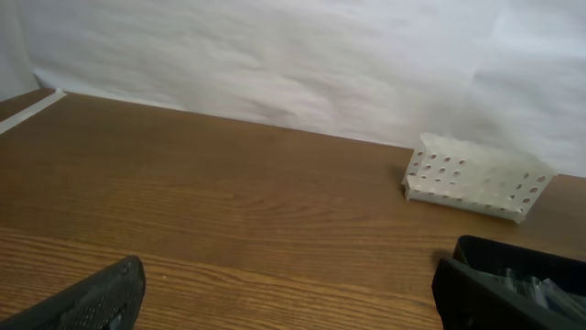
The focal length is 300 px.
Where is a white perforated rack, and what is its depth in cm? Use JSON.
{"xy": [482, 179], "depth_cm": 45.1}
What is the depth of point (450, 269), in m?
0.09
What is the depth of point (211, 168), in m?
0.46
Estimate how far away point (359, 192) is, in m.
0.46
